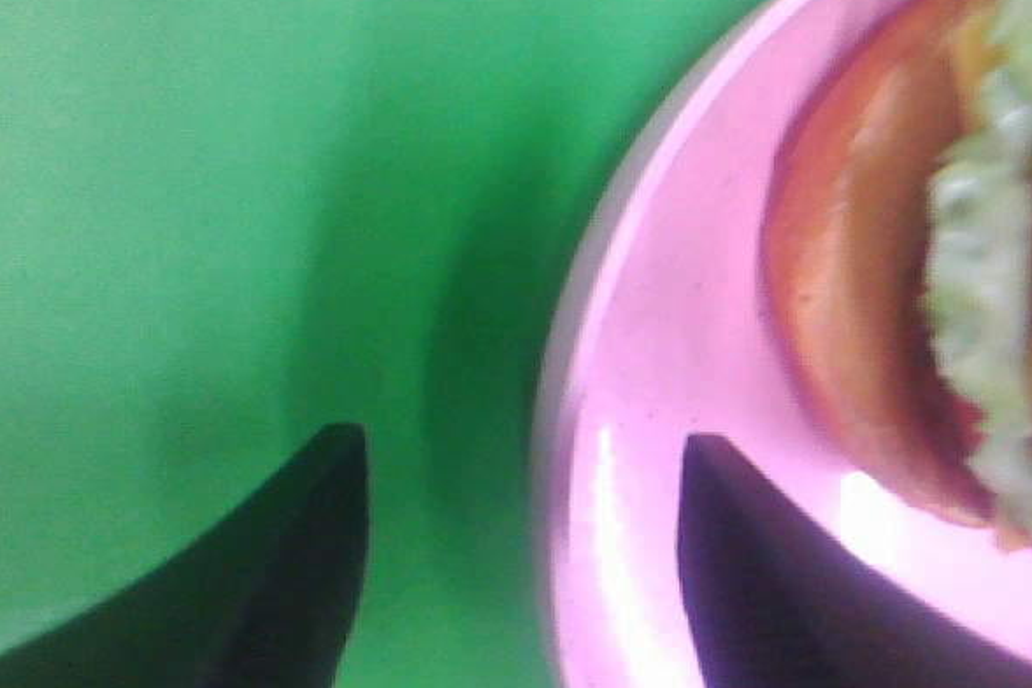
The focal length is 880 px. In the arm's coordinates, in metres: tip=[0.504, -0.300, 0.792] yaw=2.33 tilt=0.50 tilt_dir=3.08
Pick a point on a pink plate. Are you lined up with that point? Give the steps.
Pink plate: pixel (646, 385)
Going straight down, the gripper lands at: (476, 452)
Offset right in the image ~ 0.027 m
Offset up in the image ~ 0.010 m
Image right, in the arm's axes = (cos(yaw), sin(yaw)) = (cos(2.33), sin(2.33)) = (-0.688, 0.725)
Image up, in the arm's axes = (-sin(yaw), cos(yaw)) = (-0.725, -0.688)
Move = offset right * image right + offset up * image up = 0.027 * (-0.688, 0.725) + 0.010 * (-0.725, -0.688) = (-0.026, 0.013) m
New position = tip + move = (0.504, -0.300) + (-0.026, 0.013) = (0.478, -0.287) m
Length of the move = sqrt((-0.026)**2 + 0.013**2) = 0.029 m
Lined up (within 0.02 m)? 0.029 >= 0.02, so no
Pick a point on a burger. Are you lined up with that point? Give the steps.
Burger: pixel (953, 279)
Going straight down, the gripper lands at: (476, 452)
Offset right in the image ~ 0.063 m
Offset up in the image ~ 0.029 m
Image right, in the arm's axes = (cos(yaw), sin(yaw)) = (cos(2.33), sin(2.33)) = (-0.688, 0.725)
Image up, in the arm's axes = (-sin(yaw), cos(yaw)) = (-0.725, -0.688)
Move = offset right * image right + offset up * image up = 0.063 * (-0.688, 0.725) + 0.029 * (-0.725, -0.688) = (-0.064, 0.026) m
New position = tip + move = (0.504, -0.300) + (-0.064, 0.026) = (0.440, -0.274) m
Length of the move = sqrt((-0.064)**2 + 0.026**2) = 0.069 m
Lined up (within 0.02 m)? 0.069 >= 0.02, so no
